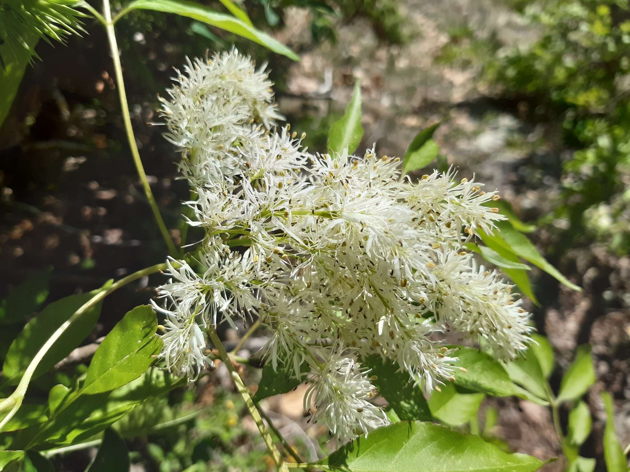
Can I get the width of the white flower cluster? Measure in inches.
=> 3.6 inches
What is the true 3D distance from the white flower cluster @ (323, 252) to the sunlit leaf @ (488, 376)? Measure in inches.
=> 3.5 inches
